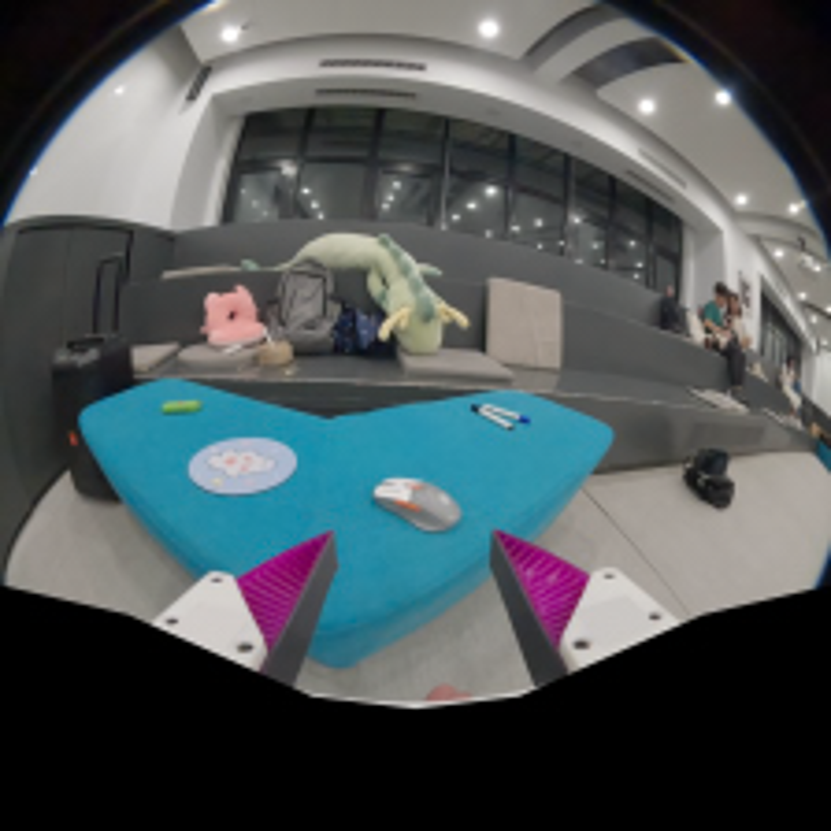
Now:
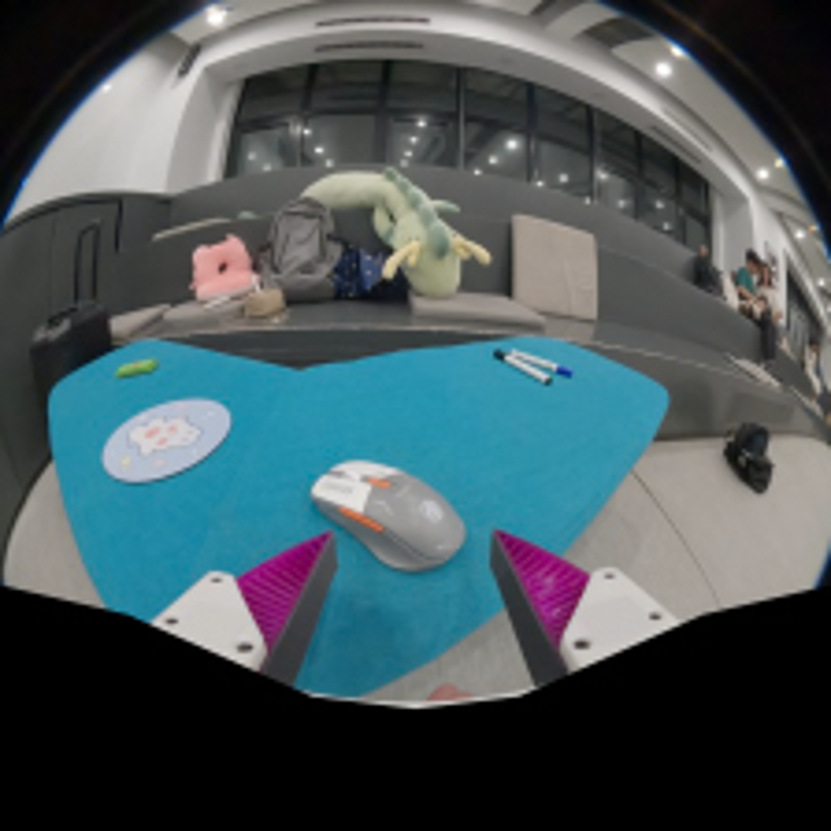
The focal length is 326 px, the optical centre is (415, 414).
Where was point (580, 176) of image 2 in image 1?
[554, 221]
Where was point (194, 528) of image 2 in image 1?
[299, 519]
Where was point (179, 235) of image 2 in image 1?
[189, 278]
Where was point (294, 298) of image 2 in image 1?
[300, 351]
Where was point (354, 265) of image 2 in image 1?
[351, 323]
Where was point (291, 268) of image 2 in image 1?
[297, 324]
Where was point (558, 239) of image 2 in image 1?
[527, 298]
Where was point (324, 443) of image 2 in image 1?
[368, 469]
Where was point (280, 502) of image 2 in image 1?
[352, 502]
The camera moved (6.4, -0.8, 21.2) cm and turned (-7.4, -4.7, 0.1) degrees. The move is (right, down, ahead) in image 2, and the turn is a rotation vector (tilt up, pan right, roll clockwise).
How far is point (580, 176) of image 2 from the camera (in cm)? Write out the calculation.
Match in image 1: (554, 221)
Lens distortion: too large to triangulate
Depth by eye: about 227.9 cm
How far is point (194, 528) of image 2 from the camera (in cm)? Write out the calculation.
Match in image 1: (299, 519)
Lens distortion: too large to triangulate
Depth by eye: about 20.9 cm
